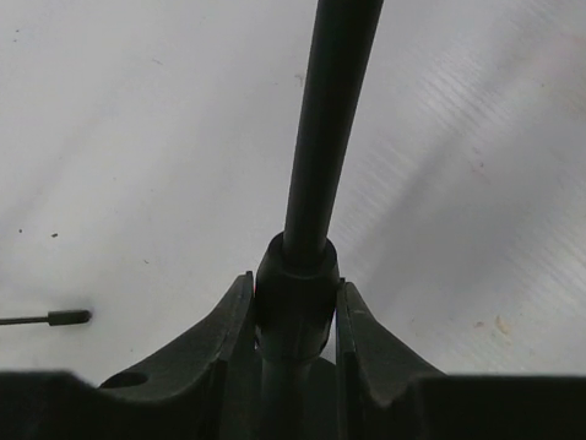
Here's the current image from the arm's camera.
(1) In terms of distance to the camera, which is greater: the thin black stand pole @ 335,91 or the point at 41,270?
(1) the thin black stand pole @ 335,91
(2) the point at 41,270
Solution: (2) the point at 41,270
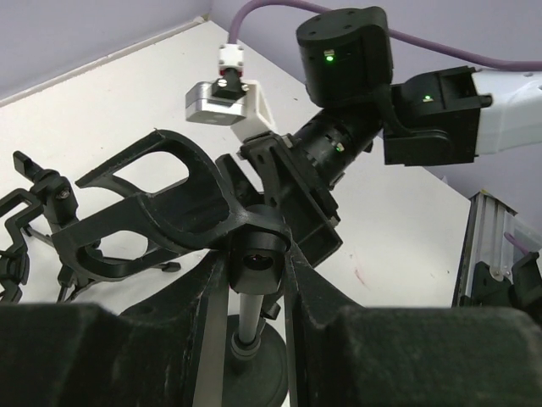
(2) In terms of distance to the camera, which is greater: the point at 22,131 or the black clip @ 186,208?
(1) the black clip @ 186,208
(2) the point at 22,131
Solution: (2) the point at 22,131
